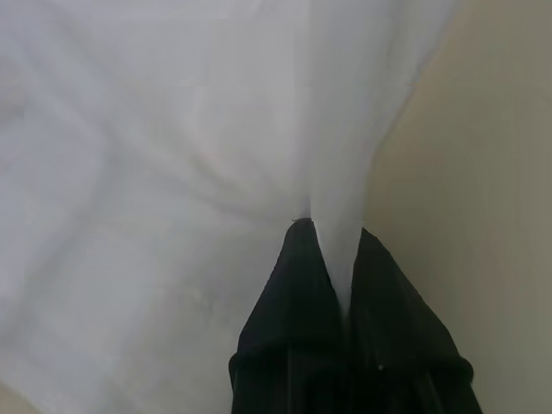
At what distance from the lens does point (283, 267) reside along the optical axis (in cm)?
6.8

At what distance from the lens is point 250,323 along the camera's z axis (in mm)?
65

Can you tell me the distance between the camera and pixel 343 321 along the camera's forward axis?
0.063 meters

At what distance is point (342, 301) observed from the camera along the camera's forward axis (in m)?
0.065

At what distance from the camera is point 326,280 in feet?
0.214

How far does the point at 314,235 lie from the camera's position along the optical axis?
72 millimetres

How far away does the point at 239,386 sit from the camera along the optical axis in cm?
6.1

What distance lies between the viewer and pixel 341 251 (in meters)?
0.070
